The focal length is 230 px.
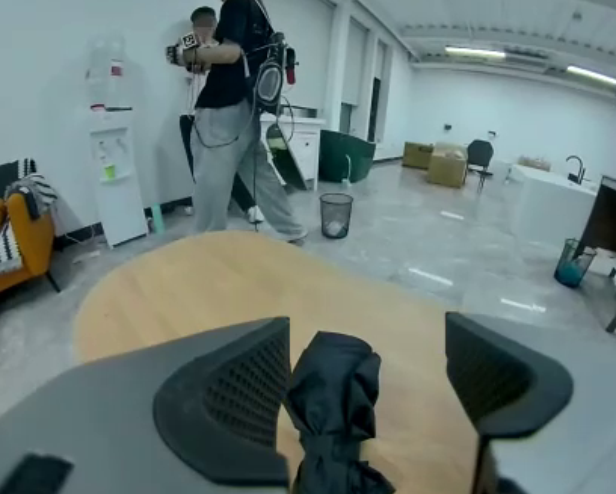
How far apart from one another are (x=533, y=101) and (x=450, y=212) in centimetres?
399.0

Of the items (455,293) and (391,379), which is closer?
(391,379)

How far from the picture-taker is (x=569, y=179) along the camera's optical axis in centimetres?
135.6

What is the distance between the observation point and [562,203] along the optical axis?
1055 millimetres

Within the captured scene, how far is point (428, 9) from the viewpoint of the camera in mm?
1973

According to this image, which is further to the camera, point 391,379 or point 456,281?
point 456,281

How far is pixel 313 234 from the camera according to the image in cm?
155.4

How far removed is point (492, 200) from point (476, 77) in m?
3.227

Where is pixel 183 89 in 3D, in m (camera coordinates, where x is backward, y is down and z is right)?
(-1.473, -1.132, -1.024)

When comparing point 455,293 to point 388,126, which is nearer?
point 455,293

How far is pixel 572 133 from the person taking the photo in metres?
2.173

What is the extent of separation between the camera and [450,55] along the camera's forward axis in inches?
121.55

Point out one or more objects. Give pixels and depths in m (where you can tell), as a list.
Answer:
- bin (334, 213): 1.433 m
- standing person (231, 101): 0.896 m
- folded umbrella (331, 426)

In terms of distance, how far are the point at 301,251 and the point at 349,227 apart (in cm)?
113.6

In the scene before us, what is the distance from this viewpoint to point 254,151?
1157mm

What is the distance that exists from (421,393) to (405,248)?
1.227m

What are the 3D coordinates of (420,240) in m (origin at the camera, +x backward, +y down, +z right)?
(-1.443, -0.027, 0.770)

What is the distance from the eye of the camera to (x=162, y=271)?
49.5cm
